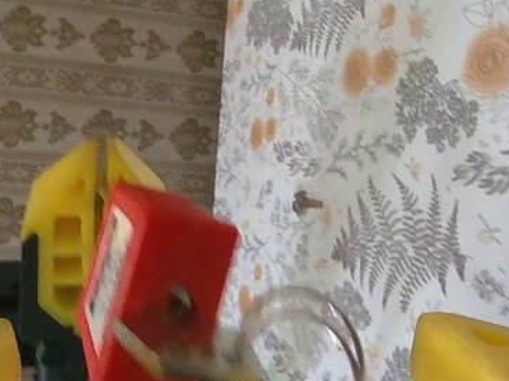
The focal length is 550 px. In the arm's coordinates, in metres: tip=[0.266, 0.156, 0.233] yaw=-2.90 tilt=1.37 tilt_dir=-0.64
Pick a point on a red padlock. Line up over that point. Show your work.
Red padlock: at (166, 252)
Where the gripper would land: right of the picture
Gap right in the picture ≈ -0.009 m
Gap up in the picture ≈ 0.018 m
Picture right, in the arm's axes = (cos(yaw), sin(yaw)) = (cos(-2.90), sin(-2.90)) = (-0.971, -0.239)
Picture up, in the arm's axes = (-sin(yaw), cos(yaw)) = (0.239, -0.971)
Move = gap right × picture right + gap up × picture up = -0.009 × (-0.971, -0.239) + 0.018 × (0.239, -0.971) = (0.013, -0.015) m
Target = tip + move = (0.266, 0.156) + (0.013, -0.015) = (0.279, 0.141) m
Length of the move = √(0.013² + (-0.015)²) = 0.01985 m
Lined up before the move (within 0.02 m)? 0.01985 < 0.02, so yes
